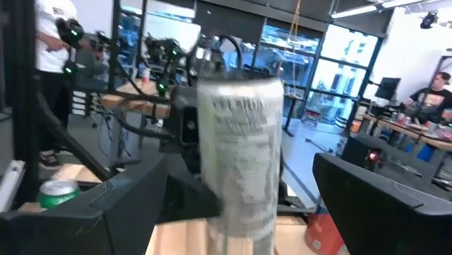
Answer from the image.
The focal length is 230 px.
By how much, and which way, is the tall can at x=239, y=101 off to the side of the gripper? (Unit: millimeters) Return JSON. Count left as positive.
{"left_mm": 2}
Would a move to the left bring the gripper in line with the green can at x=58, y=191? Return JSON.
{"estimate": true}
how far is the green can at x=58, y=191 in front of gripper along the direction its pointing
(Unit: millimeters) Return JSON.
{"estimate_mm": 250}
What distance is the tall can at x=239, y=101 from the camera at? (Unit: millimeters) Return JSON.
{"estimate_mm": 134}
